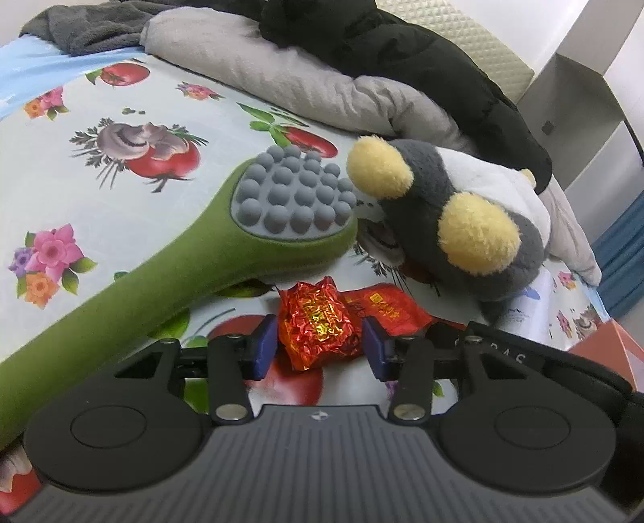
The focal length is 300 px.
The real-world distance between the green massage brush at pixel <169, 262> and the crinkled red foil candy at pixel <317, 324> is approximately 0.08m.
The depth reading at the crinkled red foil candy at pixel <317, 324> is 0.16m.
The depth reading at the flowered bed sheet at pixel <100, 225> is 0.16m.
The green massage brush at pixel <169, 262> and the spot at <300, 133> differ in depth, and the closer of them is the green massage brush at pixel <169, 262>.
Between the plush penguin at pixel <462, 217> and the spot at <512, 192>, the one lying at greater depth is the spot at <512, 192>.
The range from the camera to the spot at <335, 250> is 0.21m.
